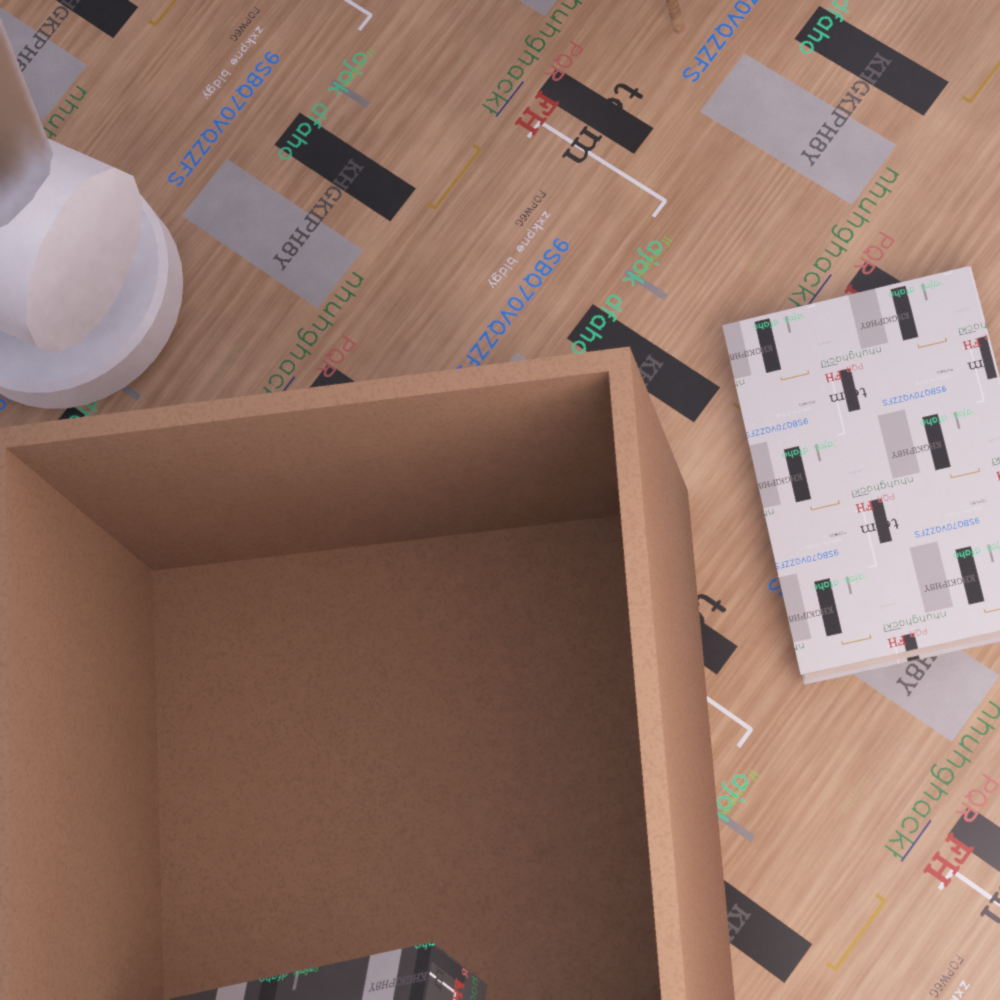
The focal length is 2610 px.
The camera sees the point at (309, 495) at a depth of 129 cm.
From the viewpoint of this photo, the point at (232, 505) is 130 cm away.
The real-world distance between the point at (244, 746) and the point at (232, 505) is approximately 14 cm.
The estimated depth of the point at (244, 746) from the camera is 136 cm.
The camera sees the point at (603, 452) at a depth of 126 cm.
